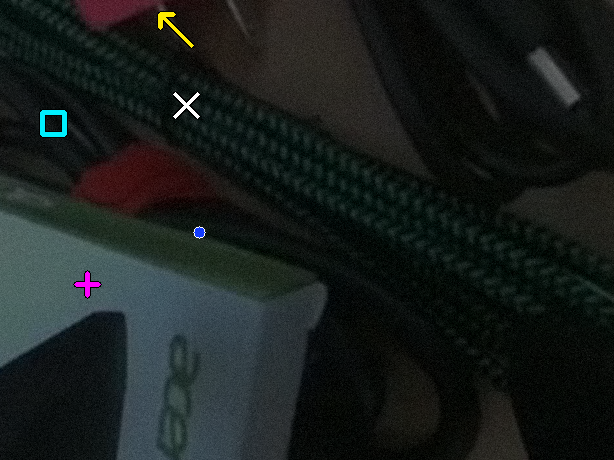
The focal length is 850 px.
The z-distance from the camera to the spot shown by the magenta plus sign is 4.7 in.
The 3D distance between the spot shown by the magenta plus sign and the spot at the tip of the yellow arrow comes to 2.2 in.
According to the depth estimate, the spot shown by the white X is 5.9 in from the camera.
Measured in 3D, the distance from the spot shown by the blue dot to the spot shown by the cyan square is 1.5 in.
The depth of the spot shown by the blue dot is 5.6 in.
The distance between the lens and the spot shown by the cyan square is 6.2 in.
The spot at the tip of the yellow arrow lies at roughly 6.0 in from the camera.
